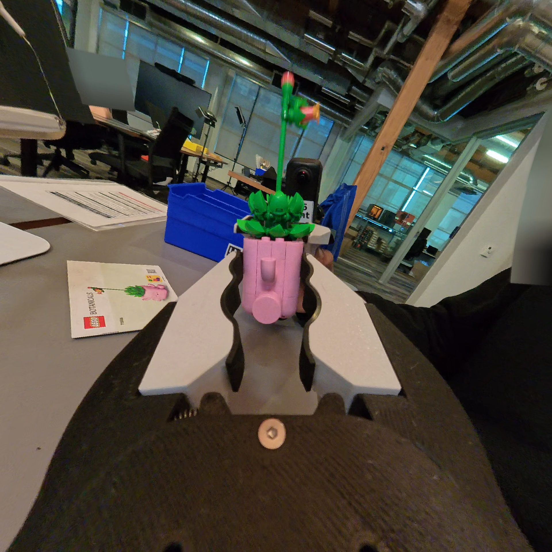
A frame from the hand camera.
camera-to-thin green stem near (281, 155) distance: 14.1 centimeters.
distance the grey table near (36, 373) to the spot at pixel (17, 281): 12.0 centimeters.
the grey table near (36, 373) depth value: 16.3 centimeters.
the pink lego pot near (270, 283) observed depth: 13.1 centimeters.
distant one of the instruction booklet near (116, 295), the blue bin near (203, 221): The blue bin.
real distance the pink lego pot near (270, 283) to the instruction booklet near (116, 295): 21.2 centimeters.
nearer the camera, the spot at pixel (464, 327) or the spot at pixel (17, 281): The spot at pixel (17, 281).
dist the thin green stem near (281, 155) to the blue bin near (203, 221): 29.7 centimeters.
